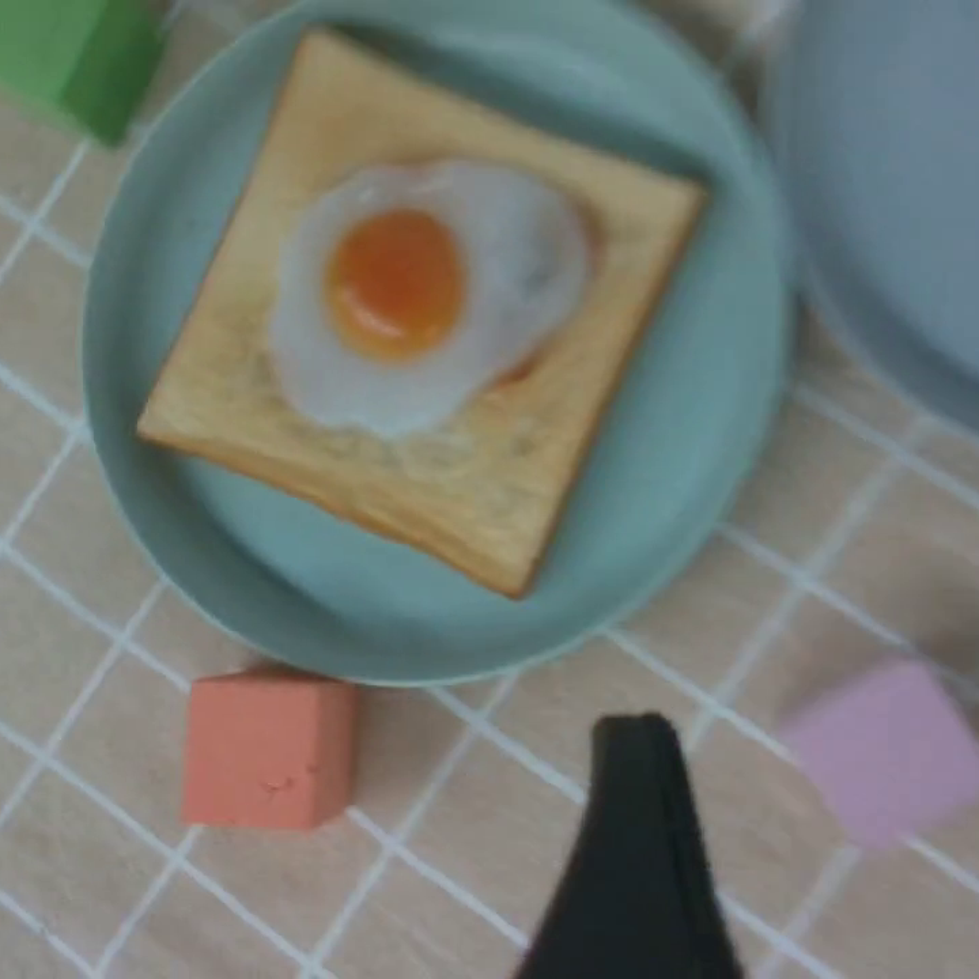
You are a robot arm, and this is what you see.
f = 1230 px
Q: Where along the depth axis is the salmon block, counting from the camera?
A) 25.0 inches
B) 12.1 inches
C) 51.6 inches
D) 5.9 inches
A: B
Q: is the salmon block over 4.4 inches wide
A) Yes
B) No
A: B
